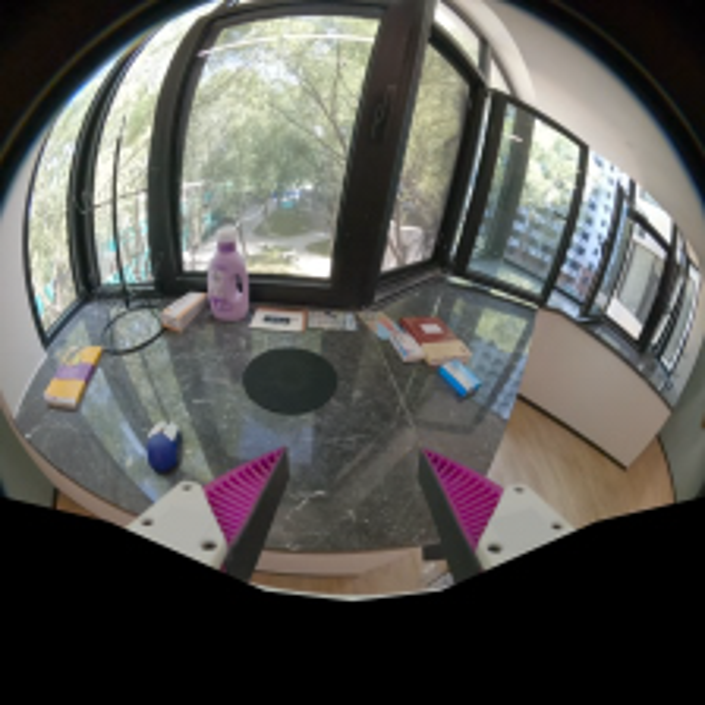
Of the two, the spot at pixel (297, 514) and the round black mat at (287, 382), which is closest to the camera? the spot at pixel (297, 514)
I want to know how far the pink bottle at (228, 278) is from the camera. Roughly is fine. around 69 centimeters
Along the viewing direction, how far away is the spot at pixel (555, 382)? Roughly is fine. around 172 centimeters
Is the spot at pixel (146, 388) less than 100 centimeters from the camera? yep
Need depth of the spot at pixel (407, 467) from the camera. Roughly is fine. around 48 centimeters
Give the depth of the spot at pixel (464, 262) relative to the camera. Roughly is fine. around 131 centimeters
